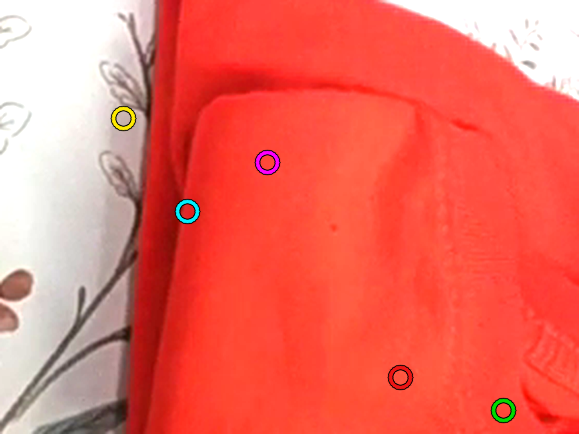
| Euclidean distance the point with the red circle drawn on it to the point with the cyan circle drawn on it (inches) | 2.3 |
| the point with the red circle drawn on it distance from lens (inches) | 5.7 |
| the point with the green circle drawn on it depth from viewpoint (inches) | 6.6 |
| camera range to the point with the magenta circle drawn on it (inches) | 5.0 |
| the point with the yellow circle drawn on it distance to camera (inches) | 5.0 |
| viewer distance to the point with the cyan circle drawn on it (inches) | 4.8 |
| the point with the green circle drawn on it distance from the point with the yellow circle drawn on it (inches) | 4.5 |
